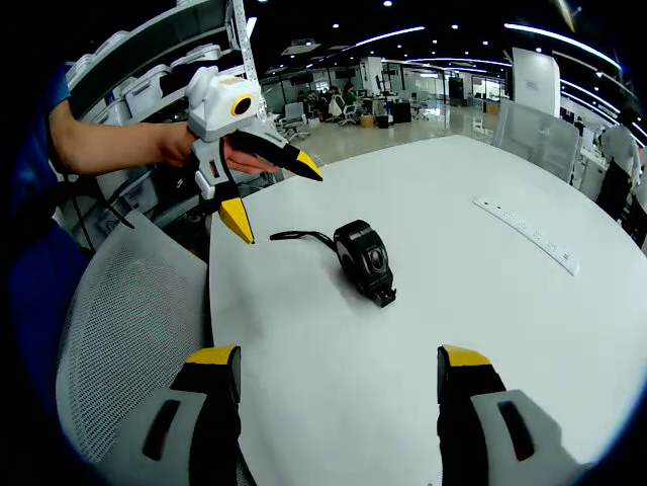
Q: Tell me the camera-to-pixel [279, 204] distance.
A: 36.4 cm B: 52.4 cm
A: B
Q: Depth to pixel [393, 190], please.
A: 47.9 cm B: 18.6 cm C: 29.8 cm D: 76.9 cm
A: A
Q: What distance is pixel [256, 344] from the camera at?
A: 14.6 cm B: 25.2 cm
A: B
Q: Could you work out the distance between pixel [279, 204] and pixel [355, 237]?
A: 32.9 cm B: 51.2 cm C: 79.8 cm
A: A
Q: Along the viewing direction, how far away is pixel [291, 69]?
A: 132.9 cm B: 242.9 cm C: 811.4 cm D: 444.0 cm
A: D
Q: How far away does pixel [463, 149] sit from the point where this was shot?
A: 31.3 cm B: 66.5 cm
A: B
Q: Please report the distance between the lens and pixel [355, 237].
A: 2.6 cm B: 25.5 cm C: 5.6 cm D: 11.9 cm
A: B
